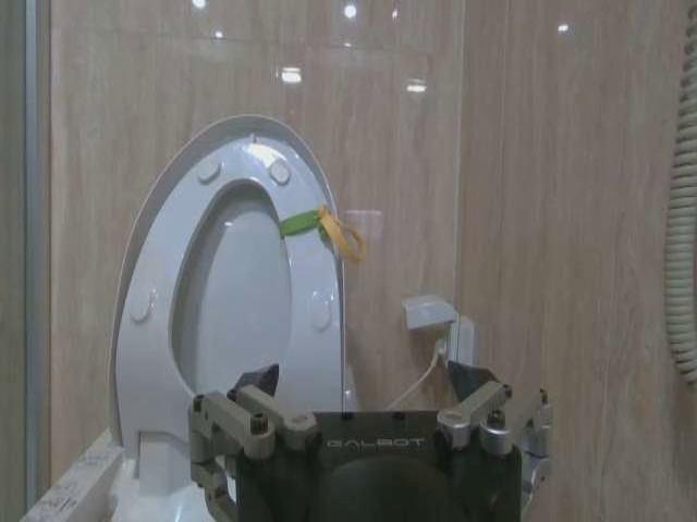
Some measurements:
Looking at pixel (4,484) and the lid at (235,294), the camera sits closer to the lid at (235,294).
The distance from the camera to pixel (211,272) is 25.6 inches.
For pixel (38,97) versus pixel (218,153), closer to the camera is pixel (218,153).
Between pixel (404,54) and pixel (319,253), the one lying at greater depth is pixel (404,54).
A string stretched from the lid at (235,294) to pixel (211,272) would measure 2.1 inches.
